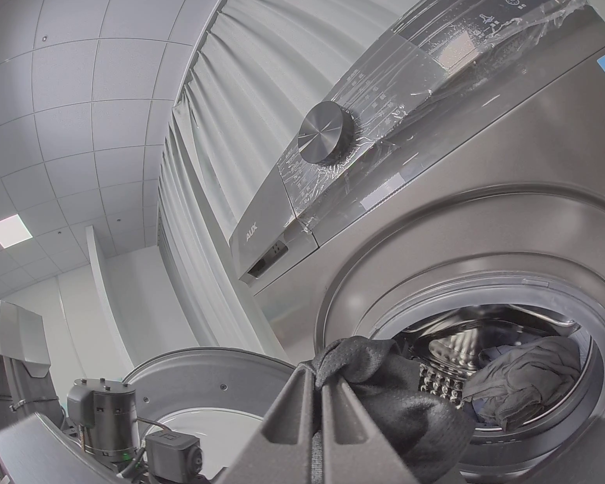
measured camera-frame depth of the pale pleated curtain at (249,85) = 95.3 cm
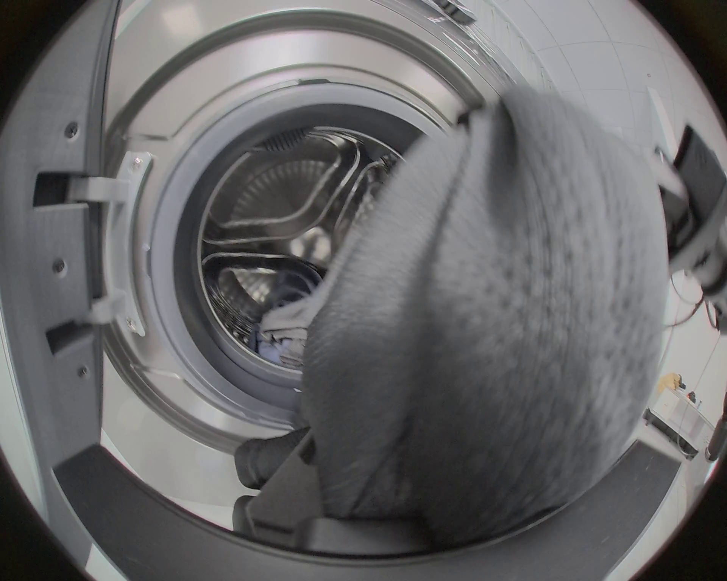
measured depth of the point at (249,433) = 15.9 cm
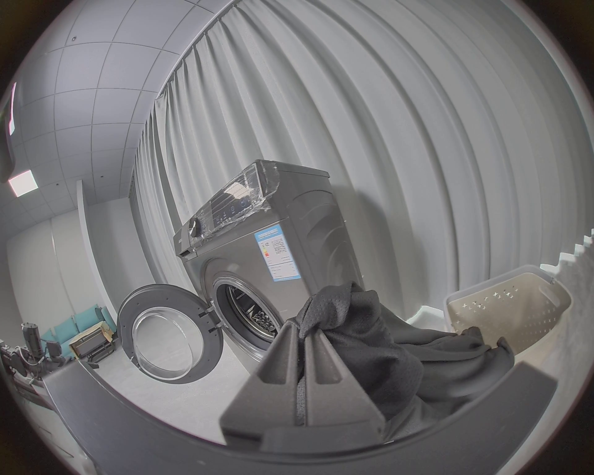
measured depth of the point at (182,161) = 119.7 cm
